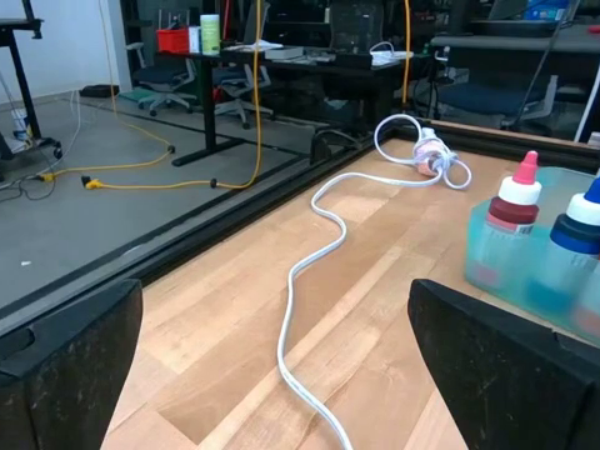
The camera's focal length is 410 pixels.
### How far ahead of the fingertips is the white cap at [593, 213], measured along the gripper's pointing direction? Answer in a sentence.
Measured along the approach axis, the fingertips are short of the white cap at [593, 213] by 18.1cm.

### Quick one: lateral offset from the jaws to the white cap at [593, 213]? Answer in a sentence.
Relative to the jaws, the side-to-side position of the white cap at [593, 213] is 24.3cm to the right.

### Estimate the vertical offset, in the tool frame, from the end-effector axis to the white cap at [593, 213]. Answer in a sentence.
In the gripper's frame, the vertical correction needed to align with the white cap at [593, 213] is 3.2cm down.

